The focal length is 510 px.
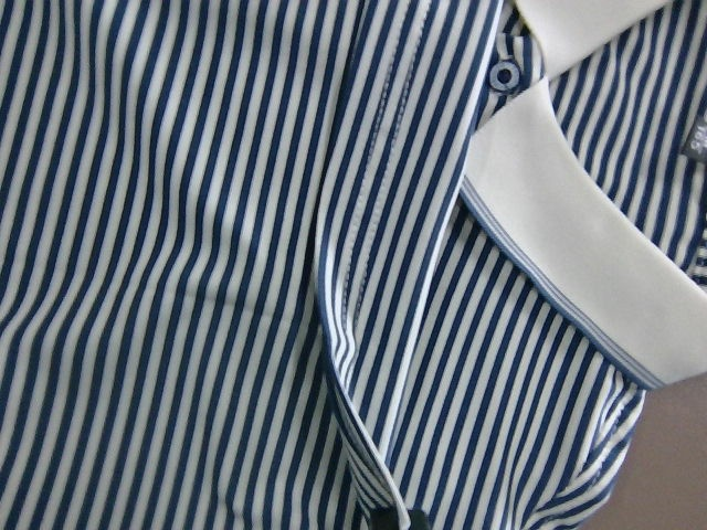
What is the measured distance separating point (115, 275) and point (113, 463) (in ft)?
0.200

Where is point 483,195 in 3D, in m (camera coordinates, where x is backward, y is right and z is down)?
(-0.182, 0.046, -0.024)

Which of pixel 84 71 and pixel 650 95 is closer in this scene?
pixel 84 71

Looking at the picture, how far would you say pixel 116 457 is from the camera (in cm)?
16.5

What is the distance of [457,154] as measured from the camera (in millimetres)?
175

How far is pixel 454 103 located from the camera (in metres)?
0.175

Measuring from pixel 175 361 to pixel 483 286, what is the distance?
0.359 ft

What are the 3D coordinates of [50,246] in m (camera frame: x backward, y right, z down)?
(-0.164, -0.098, -0.005)

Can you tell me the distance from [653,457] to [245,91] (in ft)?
0.657

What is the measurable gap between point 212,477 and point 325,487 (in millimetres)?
38

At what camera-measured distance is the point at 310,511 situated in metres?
0.172

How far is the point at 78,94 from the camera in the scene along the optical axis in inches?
6.48

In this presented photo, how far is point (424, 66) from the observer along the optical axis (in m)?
0.174

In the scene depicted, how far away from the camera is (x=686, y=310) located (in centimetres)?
18.3

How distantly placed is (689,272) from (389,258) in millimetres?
112

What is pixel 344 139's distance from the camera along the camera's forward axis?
0.564 feet

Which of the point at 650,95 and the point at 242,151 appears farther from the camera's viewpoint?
the point at 650,95

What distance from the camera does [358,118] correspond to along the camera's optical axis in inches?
6.78

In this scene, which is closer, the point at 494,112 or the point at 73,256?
the point at 73,256

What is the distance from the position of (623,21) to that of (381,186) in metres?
0.108

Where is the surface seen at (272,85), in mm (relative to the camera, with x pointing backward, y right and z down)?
(-171, -28, -60)
